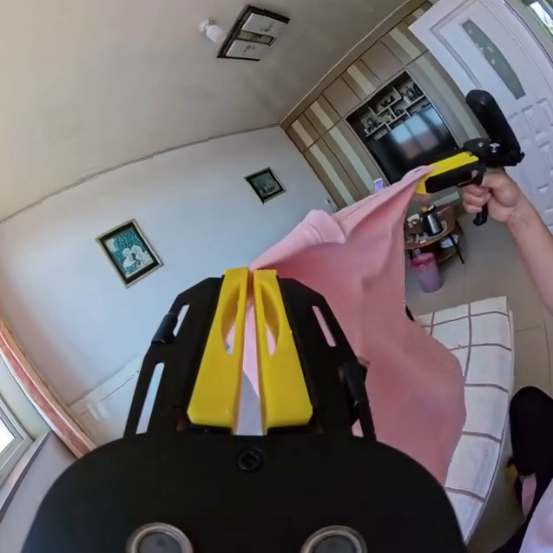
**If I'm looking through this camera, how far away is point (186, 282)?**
2.64 m

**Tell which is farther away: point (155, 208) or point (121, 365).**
point (155, 208)

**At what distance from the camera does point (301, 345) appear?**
0.08 m

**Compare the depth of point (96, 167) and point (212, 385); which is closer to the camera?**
point (212, 385)

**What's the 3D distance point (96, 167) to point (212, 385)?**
3.24 m

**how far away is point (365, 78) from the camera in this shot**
2.91 m

